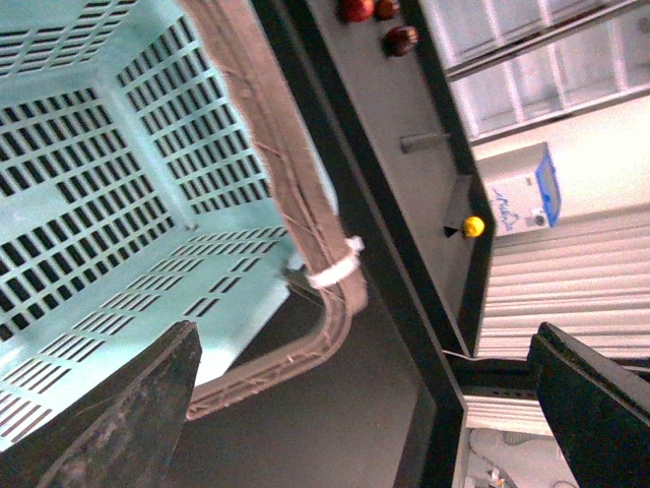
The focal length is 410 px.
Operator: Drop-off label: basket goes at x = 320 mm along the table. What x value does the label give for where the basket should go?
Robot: The label gives an x value of 320 mm.
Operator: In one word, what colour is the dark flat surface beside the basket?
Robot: Grey
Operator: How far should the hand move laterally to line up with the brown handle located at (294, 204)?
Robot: left 0.023 m
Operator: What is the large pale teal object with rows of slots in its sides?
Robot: A plastic basket
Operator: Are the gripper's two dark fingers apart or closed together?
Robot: The gripper's two fingers are apart.
